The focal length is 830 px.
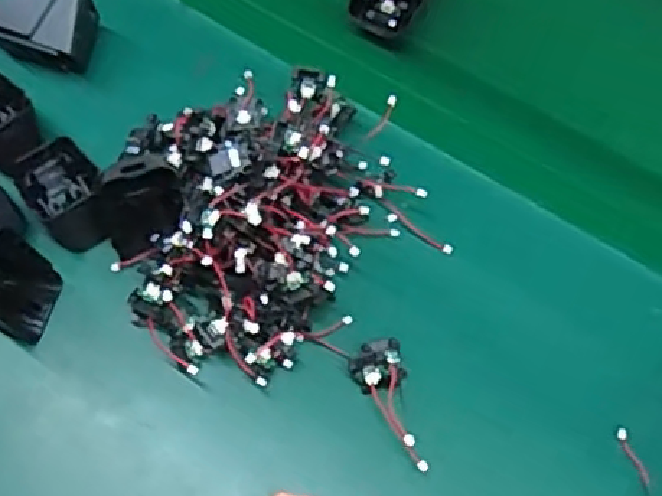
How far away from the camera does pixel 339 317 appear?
18.78 inches

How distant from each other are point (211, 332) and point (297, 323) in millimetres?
49

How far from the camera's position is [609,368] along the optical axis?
471mm

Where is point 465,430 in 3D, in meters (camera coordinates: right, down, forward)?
(0.073, 0.101, 0.458)

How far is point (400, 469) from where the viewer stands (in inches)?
17.77

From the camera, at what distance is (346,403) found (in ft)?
1.51

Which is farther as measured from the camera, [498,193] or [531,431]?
[498,193]

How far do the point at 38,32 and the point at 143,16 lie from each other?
0.07m

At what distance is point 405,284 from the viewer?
1.617 feet

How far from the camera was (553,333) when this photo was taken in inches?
19.04

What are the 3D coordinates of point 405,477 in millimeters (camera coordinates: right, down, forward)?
(41, 126, 450)

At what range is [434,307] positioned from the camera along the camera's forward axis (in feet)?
1.61

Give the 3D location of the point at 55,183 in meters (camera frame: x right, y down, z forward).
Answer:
(-0.171, -0.040, 0.502)

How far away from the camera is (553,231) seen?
509 millimetres

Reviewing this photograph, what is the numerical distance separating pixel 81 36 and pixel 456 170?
24.6 centimetres

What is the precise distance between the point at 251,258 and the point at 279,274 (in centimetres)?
2.4

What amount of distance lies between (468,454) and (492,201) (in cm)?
15.3

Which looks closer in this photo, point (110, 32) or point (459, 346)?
point (459, 346)

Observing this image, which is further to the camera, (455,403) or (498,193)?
(498,193)

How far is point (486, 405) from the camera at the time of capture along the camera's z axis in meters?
0.47

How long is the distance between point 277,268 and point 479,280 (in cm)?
12.6
